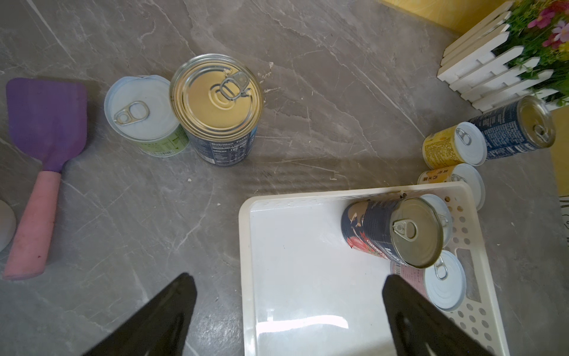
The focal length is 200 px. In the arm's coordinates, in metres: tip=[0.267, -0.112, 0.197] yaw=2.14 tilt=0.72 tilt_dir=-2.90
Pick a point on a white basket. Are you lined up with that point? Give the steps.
White basket: pixel (313, 283)
Where the gripper would land if lowered straight down: (248, 240)
Offset right in the picture ≈ 0.095 m
Offset up in the picture ≈ -0.060 m
Picture right, in the arm's axes = (cos(yaw), sin(yaw)) = (cos(2.14), sin(2.14)) = (-0.539, 0.842)
Picture up, in the arm's axes = (-sin(yaw), cos(yaw)) = (-0.842, -0.539)
Move = offset right × picture right + offset up × picture up = 0.095 × (-0.539, 0.842) + (-0.060) × (-0.842, -0.539) = (-0.001, 0.112) m
Target = tip + move = (0.267, -0.112) + (-0.001, 0.112) = (0.266, 0.000) m
Length of the move = √((-0.001)² + 0.112²) = 0.112 m
Lined up (within 0.02 m)? 0.112 ≥ 0.02, so no
